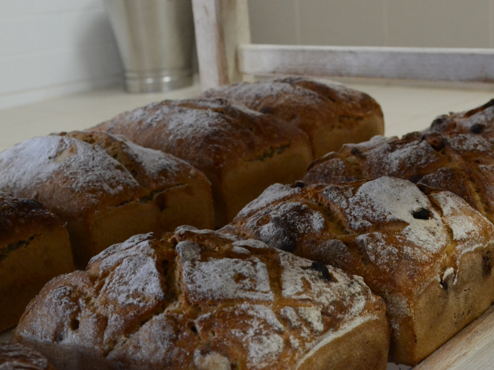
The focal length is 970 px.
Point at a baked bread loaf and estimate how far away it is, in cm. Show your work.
Pixel: (220, 147)
Edges: (92, 128), (304, 171)
Size in pixels = sqrt((304 - 92)^2 + (171 - 128)^2) = 216 px
True size ≈ 19.0 cm
Distance from the camera = focal length * true size / size in pixels = 970 * 19.0 / 216 = 85.3 cm
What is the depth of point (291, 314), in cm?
57.1
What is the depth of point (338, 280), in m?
0.60
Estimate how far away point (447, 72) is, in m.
1.13
